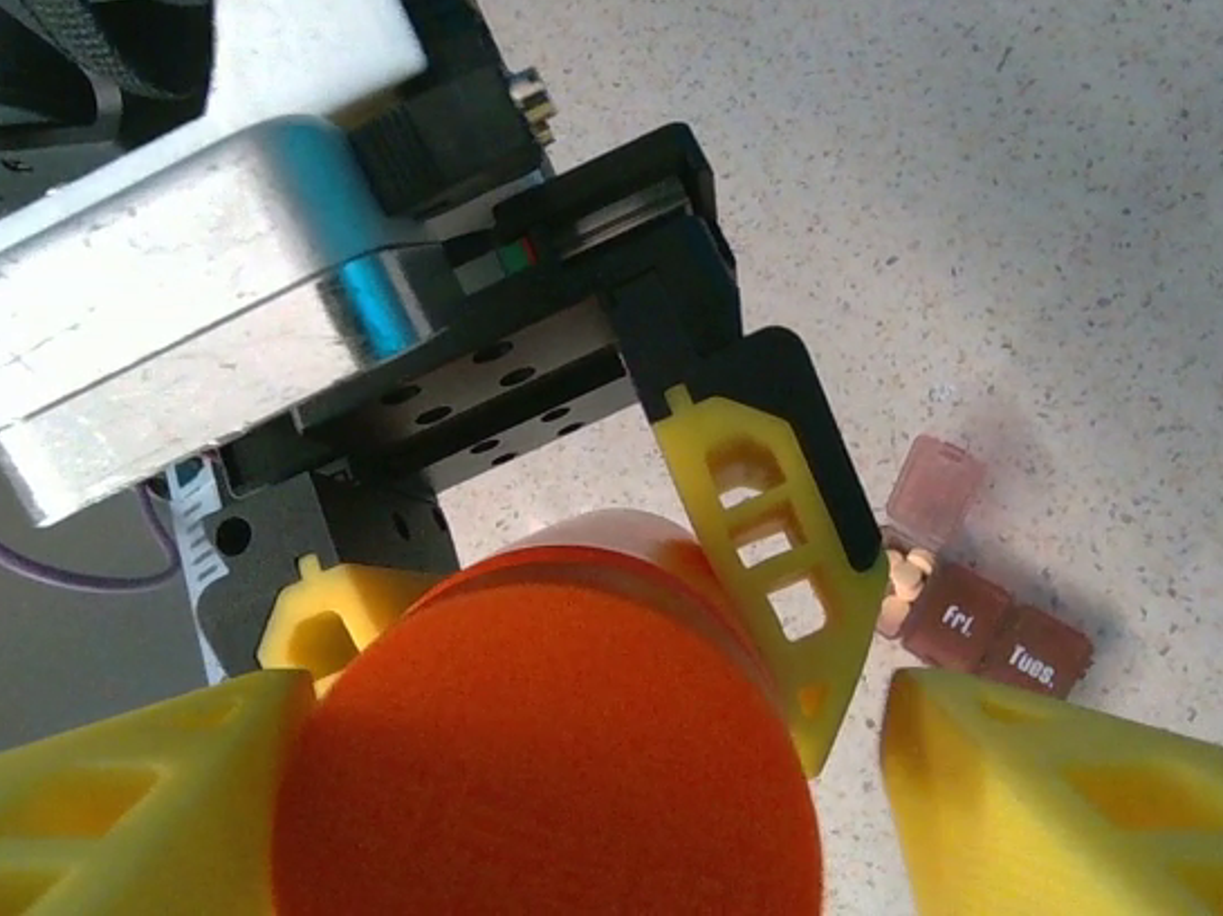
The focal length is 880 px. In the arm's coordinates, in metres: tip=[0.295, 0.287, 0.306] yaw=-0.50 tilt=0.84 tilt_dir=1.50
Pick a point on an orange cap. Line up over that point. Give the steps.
Orange cap: pixel (544, 739)
Going straight down, the gripper lands at: (602, 712)
Error right in the picture ≈ 0.004 m
Error up in the picture ≈ 0.000 m
Picture right, in the arm's axes = (cos(yaw), sin(yaw)) = (cos(-0.50), sin(-0.50)) = (0.878, -0.479)
Picture up, in the arm's axes = (-sin(yaw), cos(yaw)) = (0.479, 0.878)
Move = error right · picture right + error up · picture up = 0.004 · (0.878, -0.479) + 0.000 · (0.479, 0.878) = (0.004, -0.002) m
Target = tip + move = (0.295, 0.287) + (0.004, -0.002) = (0.299, 0.285) m
Length of the move = √(0.004² + (-0.002)²) = 0.004 m
Lined up to begin with (within 0.02 m)? 0.004 < 0.02, so yes
